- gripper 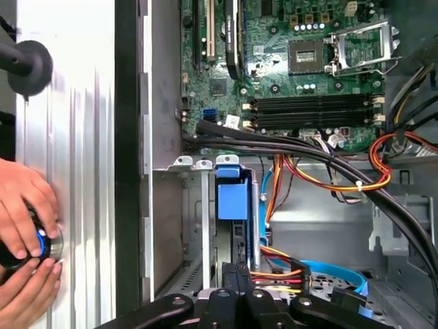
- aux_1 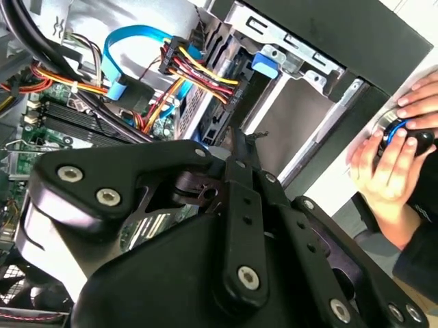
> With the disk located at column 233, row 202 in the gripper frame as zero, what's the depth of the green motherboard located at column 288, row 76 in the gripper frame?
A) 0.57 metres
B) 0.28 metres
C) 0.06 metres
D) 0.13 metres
D
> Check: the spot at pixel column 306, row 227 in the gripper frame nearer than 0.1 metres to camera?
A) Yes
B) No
B
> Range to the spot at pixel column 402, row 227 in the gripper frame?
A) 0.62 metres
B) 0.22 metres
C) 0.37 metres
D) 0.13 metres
B
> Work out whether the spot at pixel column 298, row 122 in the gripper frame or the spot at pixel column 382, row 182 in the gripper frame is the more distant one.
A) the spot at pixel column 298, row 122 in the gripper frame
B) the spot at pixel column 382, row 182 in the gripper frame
A
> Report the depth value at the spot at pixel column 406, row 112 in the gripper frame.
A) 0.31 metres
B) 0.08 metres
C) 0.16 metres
A
